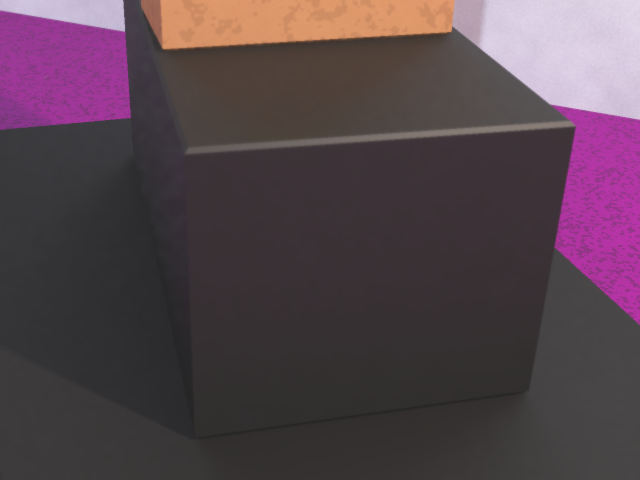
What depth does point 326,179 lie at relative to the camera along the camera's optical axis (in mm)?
165

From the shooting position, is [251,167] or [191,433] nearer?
[251,167]

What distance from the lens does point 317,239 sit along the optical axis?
0.170 m

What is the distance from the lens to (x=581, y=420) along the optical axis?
0.640ft

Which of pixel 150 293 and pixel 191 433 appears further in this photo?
pixel 150 293

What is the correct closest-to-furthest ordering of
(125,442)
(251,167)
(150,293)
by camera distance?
(251,167)
(125,442)
(150,293)

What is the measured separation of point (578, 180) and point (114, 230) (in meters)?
0.181

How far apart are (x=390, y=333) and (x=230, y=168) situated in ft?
0.159

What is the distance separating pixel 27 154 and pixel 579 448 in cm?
19.1

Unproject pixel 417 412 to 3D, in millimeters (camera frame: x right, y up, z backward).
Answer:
(20, -35, -195)

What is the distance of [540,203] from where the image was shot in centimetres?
17.9

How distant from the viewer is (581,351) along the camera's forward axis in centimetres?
21.6

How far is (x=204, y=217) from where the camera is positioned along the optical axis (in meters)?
0.162

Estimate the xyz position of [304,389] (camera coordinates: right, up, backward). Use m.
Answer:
(-0.003, -0.029, -0.186)

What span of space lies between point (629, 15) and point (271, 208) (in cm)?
27.9

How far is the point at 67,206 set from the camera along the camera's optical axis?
0.268 meters

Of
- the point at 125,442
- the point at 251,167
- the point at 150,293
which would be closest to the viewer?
the point at 251,167

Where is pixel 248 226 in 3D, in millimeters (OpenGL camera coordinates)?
(-12, 2, -165)

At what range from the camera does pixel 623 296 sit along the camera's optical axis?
0.285 meters

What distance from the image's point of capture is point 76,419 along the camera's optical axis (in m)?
0.190

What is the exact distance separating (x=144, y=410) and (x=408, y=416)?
5.3 cm

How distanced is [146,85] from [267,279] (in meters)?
0.072
